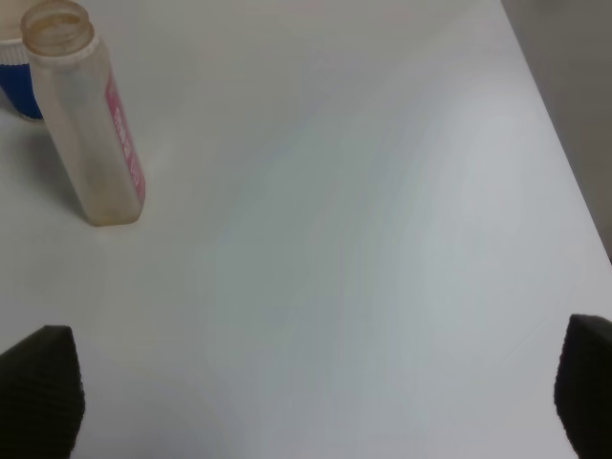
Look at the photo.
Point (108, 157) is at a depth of 36.7 cm.
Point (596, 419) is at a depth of 10.8 cm.
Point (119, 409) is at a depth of 33.6 cm.
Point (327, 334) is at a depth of 36.9 cm.
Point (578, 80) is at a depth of 81.6 cm.
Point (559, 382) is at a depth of 12.2 cm.
